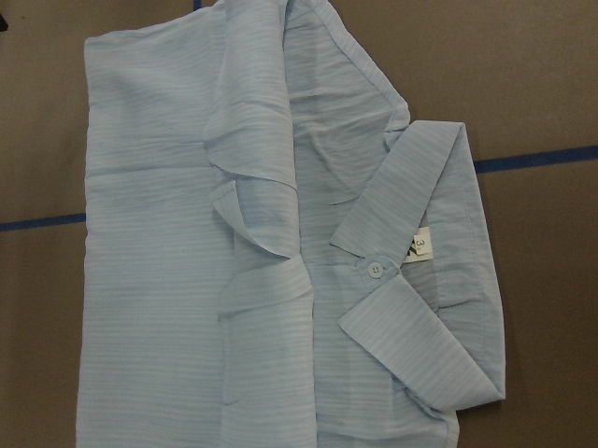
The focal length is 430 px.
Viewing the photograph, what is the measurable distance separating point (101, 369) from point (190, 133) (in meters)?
0.243

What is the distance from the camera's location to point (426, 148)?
33.5 cm

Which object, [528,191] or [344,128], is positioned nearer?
[528,191]

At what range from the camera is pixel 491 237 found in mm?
315

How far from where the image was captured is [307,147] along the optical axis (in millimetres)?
381

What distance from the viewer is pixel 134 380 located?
0.397m

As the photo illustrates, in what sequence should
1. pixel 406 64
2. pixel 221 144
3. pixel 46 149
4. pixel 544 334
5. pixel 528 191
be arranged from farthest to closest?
pixel 46 149 → pixel 221 144 → pixel 406 64 → pixel 528 191 → pixel 544 334

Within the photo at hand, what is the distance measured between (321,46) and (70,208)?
315mm

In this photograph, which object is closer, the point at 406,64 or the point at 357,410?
the point at 357,410

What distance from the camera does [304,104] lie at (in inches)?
15.45

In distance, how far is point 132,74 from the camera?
47.4cm

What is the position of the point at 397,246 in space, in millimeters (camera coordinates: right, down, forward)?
(75, 19, 334)

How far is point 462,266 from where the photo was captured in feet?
1.030

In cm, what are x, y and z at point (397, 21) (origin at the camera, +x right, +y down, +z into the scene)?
(8.4, -17.4, 37.2)

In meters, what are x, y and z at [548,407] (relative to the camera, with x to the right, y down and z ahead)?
(0.163, 0.122, 0.284)

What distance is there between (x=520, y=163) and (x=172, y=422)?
354 mm

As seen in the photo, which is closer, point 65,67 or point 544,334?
point 544,334

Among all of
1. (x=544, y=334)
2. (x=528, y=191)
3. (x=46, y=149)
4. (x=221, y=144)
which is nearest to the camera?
(x=544, y=334)

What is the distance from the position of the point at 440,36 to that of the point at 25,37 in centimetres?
51.9

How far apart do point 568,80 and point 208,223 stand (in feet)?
1.028

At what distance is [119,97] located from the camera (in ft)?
1.554

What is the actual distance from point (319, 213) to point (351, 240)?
0.037 meters

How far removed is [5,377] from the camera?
45.7 cm
